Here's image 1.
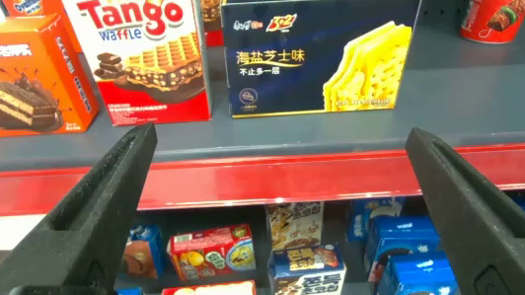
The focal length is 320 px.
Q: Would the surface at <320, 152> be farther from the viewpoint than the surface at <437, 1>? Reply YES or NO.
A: NO.
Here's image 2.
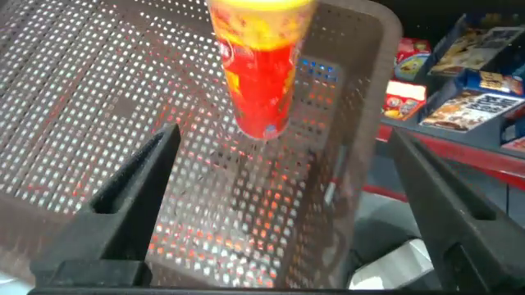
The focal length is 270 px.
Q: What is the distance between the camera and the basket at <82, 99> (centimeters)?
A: 32.4 centimetres.
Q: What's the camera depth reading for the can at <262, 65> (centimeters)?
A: 15.8 centimetres.
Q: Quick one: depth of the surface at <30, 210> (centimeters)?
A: 28.6 centimetres.
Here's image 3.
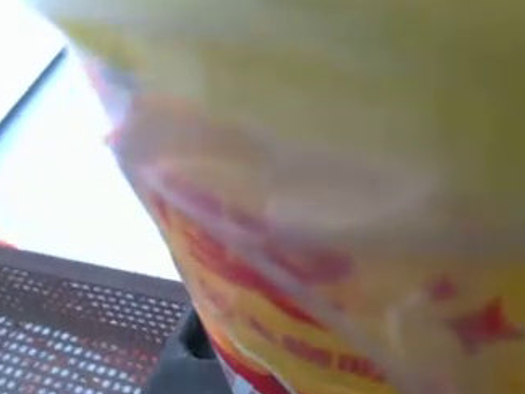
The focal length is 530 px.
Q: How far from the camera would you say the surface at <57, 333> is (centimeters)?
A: 48.6 centimetres.
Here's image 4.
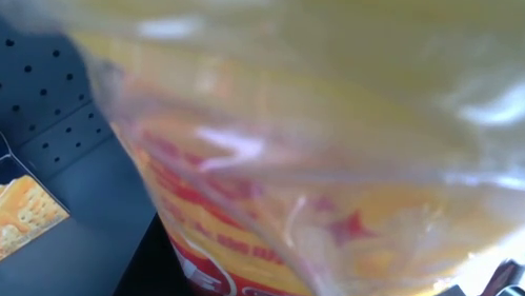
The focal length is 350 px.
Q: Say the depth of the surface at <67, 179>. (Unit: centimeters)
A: 35.9 centimetres.
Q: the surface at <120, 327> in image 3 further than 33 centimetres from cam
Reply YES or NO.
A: YES.
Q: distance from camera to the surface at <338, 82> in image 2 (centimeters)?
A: 31.4 centimetres.
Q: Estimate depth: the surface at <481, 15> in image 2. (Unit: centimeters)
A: 46.0 centimetres.
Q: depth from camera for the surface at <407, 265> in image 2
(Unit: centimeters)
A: 70.5 centimetres.
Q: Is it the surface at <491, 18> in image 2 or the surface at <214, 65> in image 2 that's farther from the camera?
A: The surface at <491, 18> in image 2.
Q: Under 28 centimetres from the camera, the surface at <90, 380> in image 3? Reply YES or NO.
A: NO.
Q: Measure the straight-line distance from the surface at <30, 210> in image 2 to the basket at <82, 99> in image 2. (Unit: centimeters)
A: 13.6 centimetres.
